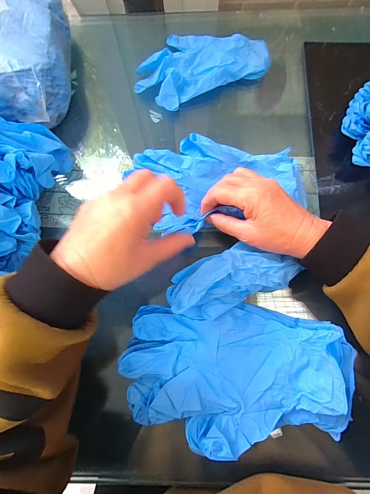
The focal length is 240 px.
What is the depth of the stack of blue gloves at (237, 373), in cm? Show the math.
Edge pixels: (118, 371), (354, 371)
Physical size ≈ 24.0 cm
Apparent size = 354 − 118 = 236 px
Distance from the camera = focal length × physical size ÷ apparent size = 240 × 24.0 ÷ 236 = 24.4 cm
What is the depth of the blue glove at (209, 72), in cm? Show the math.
Edge pixels: (134, 92), (264, 42)
Physical size ≈ 22.4 cm
Apparent size = √((264 − 134)² + (92 − 42)²) = 139 px
Distance from the camera = focal length × physical size ÷ apparent size = 240 × 22.4 ÷ 139 = 38.7 cm
